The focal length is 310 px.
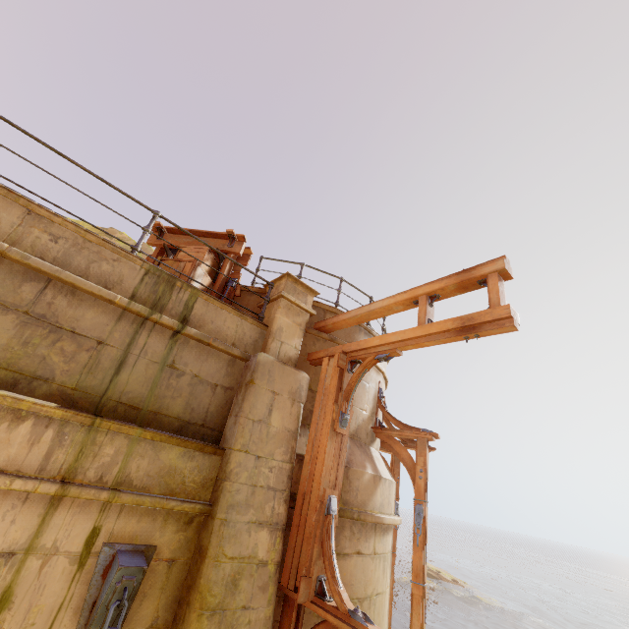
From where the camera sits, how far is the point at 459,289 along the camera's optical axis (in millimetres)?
4465

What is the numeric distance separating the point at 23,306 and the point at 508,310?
553 cm

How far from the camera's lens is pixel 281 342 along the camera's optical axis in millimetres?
5535

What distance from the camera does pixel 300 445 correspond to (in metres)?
5.22

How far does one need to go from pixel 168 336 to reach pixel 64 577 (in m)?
2.69

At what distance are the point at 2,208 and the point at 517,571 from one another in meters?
78.8

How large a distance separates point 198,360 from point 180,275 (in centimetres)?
184

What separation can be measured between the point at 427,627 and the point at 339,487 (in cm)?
2260

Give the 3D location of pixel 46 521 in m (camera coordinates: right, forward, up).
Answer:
(-2.64, 3.10, -2.04)

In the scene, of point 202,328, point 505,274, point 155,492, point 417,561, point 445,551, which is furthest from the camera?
point 445,551

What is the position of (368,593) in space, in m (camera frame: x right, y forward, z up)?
(0.86, 5.07, -4.49)

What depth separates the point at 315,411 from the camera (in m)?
5.27

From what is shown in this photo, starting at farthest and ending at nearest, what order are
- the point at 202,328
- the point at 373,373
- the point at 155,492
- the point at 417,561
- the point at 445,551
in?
the point at 445,551 > the point at 373,373 > the point at 417,561 > the point at 202,328 > the point at 155,492

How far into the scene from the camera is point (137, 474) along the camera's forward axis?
3.68 meters

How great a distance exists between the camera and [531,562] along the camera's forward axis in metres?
77.4

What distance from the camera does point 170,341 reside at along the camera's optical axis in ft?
14.7

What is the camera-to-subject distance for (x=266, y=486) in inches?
171

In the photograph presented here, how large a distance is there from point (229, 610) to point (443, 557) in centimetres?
6440

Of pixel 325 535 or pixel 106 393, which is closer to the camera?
pixel 106 393

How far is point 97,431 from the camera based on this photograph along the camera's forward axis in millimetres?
3535

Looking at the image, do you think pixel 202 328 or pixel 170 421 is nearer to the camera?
pixel 170 421

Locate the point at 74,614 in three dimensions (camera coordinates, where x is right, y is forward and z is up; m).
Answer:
(-2.34, 3.07, -2.93)
